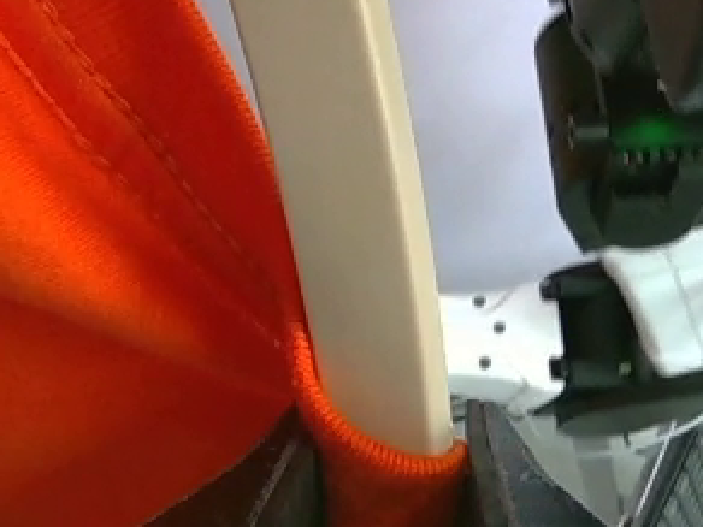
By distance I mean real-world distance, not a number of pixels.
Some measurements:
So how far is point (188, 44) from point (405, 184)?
38 mm
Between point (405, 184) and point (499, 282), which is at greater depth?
Point (499, 282)
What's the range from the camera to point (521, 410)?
520 mm
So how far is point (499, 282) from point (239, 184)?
679 mm
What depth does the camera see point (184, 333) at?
140 mm
